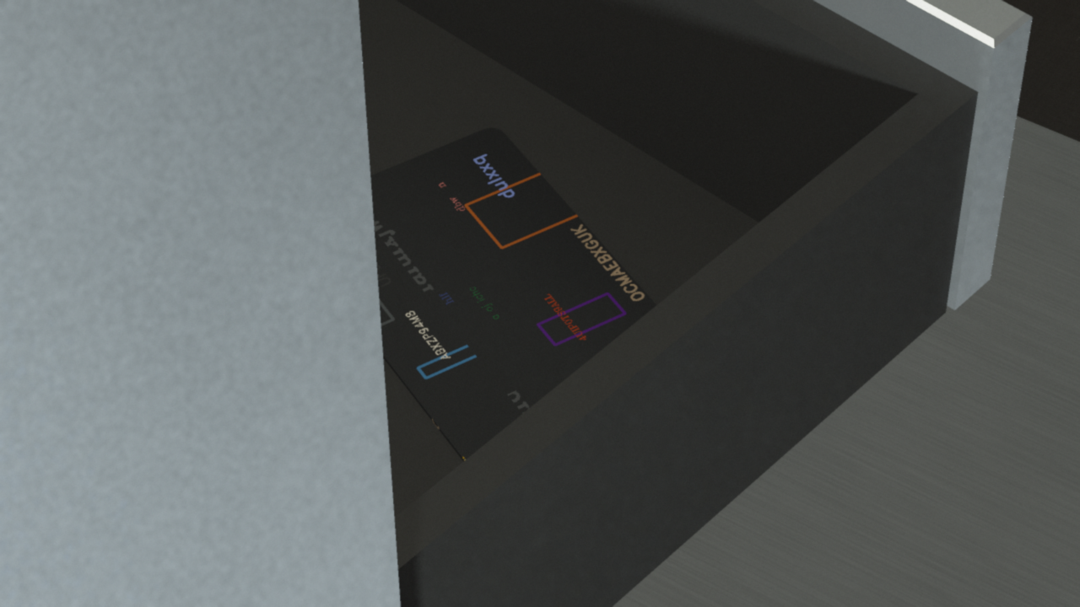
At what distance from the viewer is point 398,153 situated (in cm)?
58.7

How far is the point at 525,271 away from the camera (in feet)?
1.842

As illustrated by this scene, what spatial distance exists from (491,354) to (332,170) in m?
0.214

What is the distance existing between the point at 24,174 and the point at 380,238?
0.915 feet

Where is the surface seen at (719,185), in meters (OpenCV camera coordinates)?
(0.038, -0.025, 0.575)

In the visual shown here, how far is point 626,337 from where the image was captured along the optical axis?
0.471 m

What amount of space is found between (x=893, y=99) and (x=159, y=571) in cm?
21.9

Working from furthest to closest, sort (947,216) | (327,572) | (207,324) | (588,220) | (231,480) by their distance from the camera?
(588,220)
(947,216)
(327,572)
(231,480)
(207,324)

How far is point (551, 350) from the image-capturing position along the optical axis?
54.6 centimetres

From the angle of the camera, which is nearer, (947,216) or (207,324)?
(207,324)

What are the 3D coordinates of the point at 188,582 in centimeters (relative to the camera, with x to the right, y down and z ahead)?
(-4.6, 3.6, 35.5)

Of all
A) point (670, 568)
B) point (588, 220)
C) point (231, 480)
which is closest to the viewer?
point (231, 480)

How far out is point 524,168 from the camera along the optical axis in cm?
58.3

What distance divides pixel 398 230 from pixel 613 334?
0.053 meters

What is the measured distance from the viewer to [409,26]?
2.022 feet

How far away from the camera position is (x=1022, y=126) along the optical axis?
86.7cm

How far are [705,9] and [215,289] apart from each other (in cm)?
23.7

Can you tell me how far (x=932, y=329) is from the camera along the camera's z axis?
80.7 cm

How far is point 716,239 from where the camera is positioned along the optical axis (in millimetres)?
569

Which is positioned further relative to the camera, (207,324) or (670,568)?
(670,568)

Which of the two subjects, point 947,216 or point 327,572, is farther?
point 947,216

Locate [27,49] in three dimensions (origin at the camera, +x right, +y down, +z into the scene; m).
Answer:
(-0.053, -0.026, 0.280)

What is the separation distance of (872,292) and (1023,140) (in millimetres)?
354
